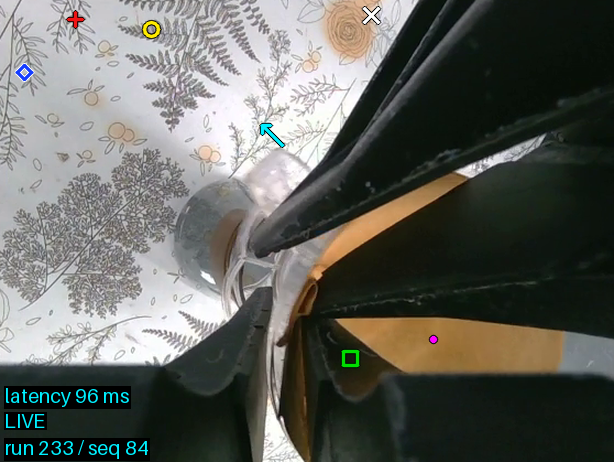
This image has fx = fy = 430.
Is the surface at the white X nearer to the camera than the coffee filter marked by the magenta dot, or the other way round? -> The coffee filter marked by the magenta dot.
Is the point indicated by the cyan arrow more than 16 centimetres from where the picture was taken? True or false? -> True.
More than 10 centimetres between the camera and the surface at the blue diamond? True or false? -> True.
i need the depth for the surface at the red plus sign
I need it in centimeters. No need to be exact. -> About 26 centimetres.
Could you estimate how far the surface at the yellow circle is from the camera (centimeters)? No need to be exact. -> About 28 centimetres.
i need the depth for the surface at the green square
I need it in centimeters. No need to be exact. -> About 9 centimetres.
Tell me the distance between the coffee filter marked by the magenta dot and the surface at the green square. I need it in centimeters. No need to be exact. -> About 8 centimetres.
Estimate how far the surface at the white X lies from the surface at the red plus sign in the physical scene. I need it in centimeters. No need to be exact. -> About 22 centimetres.
